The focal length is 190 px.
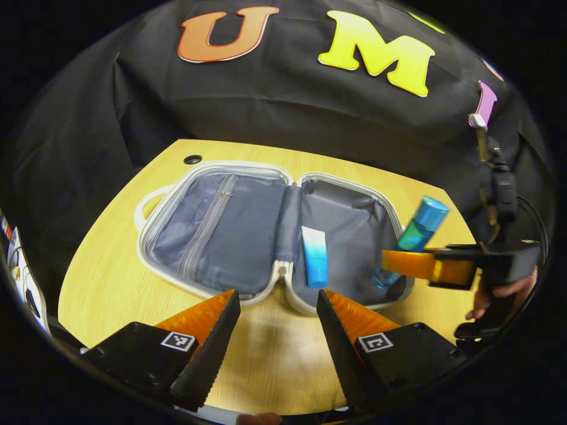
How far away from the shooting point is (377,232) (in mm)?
362

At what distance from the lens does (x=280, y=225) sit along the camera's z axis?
27.7cm

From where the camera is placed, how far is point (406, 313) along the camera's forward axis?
0.801ft

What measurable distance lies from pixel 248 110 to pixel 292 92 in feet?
0.459

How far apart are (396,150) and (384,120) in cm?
13.1

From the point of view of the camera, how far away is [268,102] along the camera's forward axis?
45.7cm

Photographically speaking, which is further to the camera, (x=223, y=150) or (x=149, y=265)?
(x=223, y=150)

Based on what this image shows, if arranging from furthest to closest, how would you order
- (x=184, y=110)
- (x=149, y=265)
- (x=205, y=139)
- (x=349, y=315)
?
(x=205, y=139)
(x=184, y=110)
(x=149, y=265)
(x=349, y=315)

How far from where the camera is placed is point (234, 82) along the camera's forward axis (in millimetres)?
407

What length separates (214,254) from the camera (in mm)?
238

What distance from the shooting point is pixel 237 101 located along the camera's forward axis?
17.91 inches

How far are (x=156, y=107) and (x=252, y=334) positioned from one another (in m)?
0.749

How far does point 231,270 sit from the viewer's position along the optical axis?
0.733ft

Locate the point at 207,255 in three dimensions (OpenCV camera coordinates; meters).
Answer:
(-0.104, 0.065, 0.235)

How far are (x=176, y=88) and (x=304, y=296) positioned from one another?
2.296ft

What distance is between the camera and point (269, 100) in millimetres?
452

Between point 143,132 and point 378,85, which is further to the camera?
point 143,132

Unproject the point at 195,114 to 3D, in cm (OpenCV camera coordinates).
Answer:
(-28.1, -35.6, 48.1)

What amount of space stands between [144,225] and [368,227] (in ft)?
1.373

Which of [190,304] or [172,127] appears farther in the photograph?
[172,127]

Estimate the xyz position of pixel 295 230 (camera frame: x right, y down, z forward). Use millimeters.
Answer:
(17, 29, 267)

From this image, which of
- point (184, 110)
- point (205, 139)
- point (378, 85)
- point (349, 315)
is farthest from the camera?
point (205, 139)

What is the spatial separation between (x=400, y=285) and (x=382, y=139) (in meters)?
0.497
